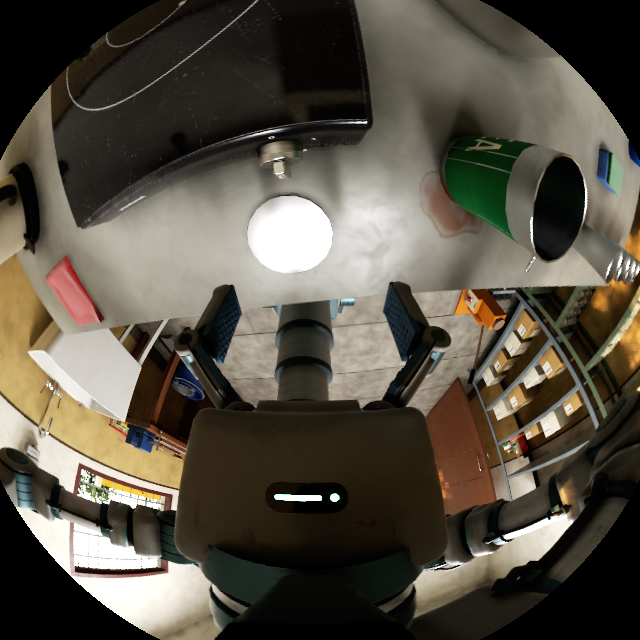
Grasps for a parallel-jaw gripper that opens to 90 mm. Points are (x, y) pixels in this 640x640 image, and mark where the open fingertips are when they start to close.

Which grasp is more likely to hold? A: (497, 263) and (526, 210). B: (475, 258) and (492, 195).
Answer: A

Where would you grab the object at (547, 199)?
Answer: [[499, 236], [534, 134]]

